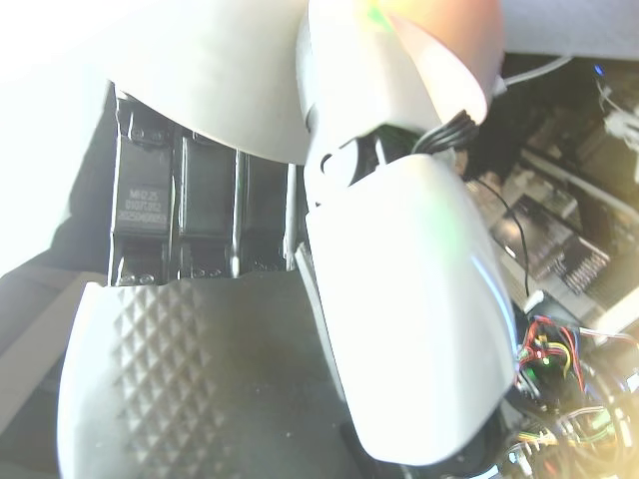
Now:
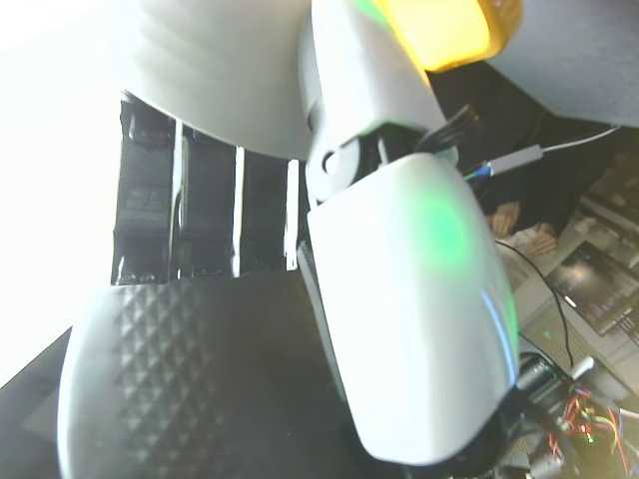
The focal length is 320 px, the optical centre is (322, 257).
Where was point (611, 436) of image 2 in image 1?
[563, 359]
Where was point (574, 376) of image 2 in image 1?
[526, 309]
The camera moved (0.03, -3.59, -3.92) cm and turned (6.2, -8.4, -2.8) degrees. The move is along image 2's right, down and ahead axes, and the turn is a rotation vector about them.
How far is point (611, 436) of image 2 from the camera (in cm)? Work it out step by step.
In image 1: (563, 359)
Lens distortion: too large to triangulate
Estimated depth ~ 36.4 cm
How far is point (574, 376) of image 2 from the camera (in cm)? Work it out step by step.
In image 1: (526, 309)
Lens distortion: too large to triangulate
Estimated depth ~ 51.3 cm
